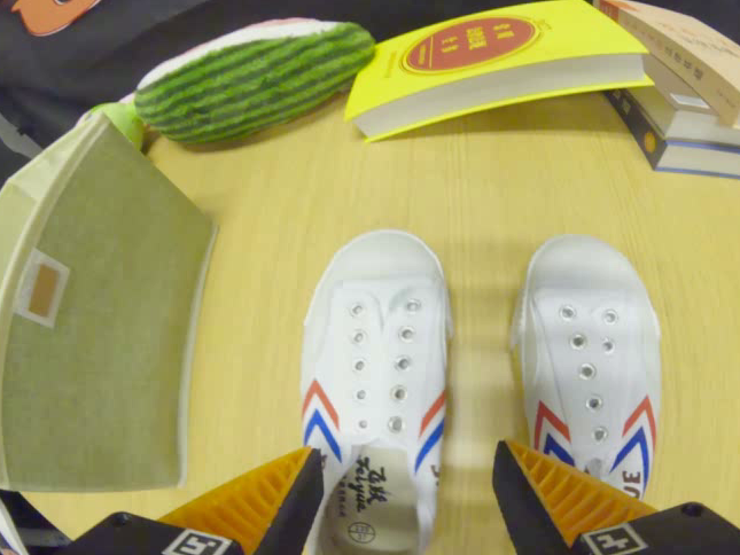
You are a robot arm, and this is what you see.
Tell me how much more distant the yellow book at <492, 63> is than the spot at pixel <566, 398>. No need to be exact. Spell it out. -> Eight centimetres
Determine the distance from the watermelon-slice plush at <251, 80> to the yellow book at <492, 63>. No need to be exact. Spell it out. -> Twenty-two centimetres
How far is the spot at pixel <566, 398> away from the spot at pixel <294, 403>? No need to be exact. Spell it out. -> Seventeen centimetres
